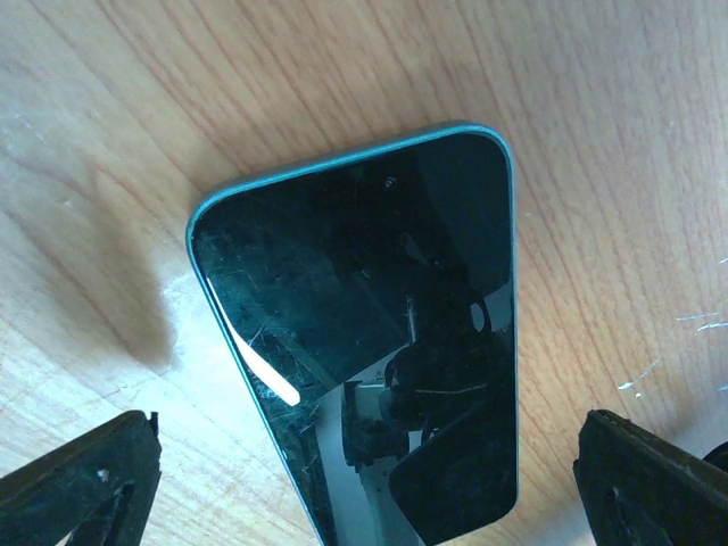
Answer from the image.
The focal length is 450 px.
(1) Is the gap between the fingertips and the phone near (355, 267) smaller than 2 cm? True or false?
Solution: False
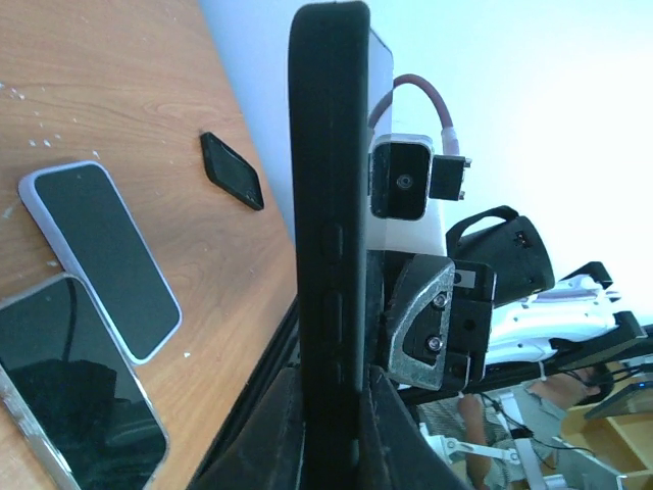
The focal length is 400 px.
(2) Is the gap between the fingertips and the phone near (73, 201) smaller than 13 cm? True or false?
Solution: False
